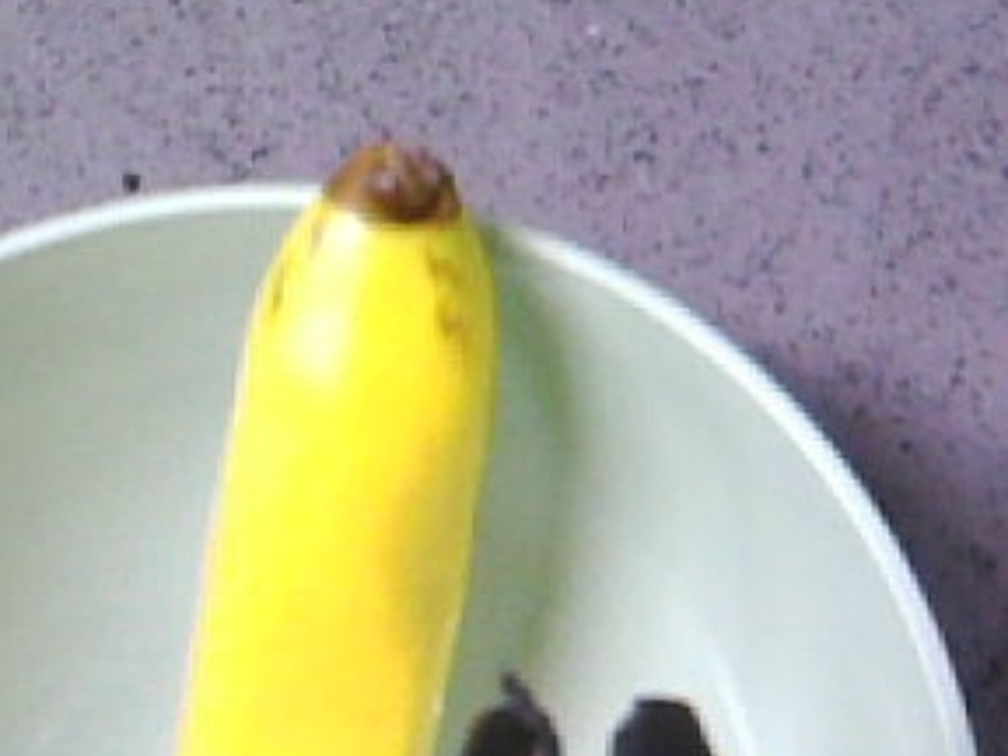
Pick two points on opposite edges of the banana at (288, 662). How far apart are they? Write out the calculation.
Real size: about 3.8 cm
Endpoints: (195, 648), (447, 688)
Size in pixels = sqrt((447 - 195)^2 + (688 - 648)^2) = 255 px
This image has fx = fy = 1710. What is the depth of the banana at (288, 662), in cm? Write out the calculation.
Distance from the camera = focal length * real size / size in pixels = 1710 * 3.8 / 255 = 25.5 cm
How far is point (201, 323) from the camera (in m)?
0.267
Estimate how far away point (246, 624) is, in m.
0.240
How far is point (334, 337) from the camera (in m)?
0.228
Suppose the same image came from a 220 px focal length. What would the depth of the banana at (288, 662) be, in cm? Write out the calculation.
Distance from the camera = focal length * real size / size in pixels = 220 * 3.8 / 255 = 3.3 cm
